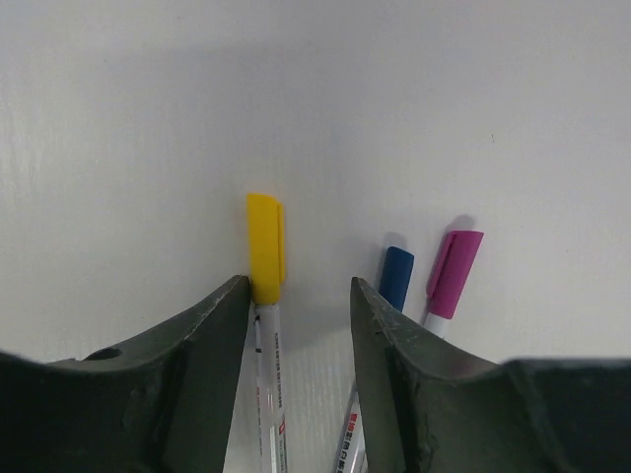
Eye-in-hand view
If the magenta cap at [460, 243] were pushed straight toward the yellow cap at [266, 227], which way would it move from the camera's view, left or right?
left
If the arm must stay on the far side of the yellow cap at [266, 227] from the blue cap at [399, 261], which side of the yellow cap at [266, 227] should it be on, right or left?
left
